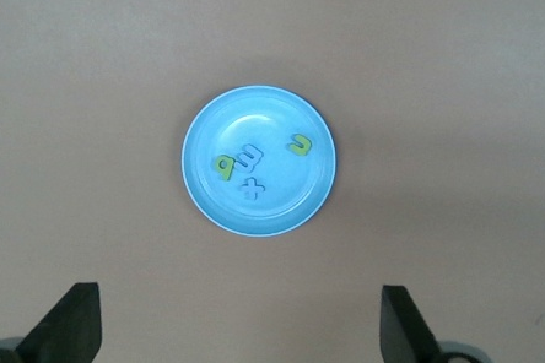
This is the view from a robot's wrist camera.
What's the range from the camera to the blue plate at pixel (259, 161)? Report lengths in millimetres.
638 mm

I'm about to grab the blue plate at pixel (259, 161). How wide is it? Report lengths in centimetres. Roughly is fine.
20 cm

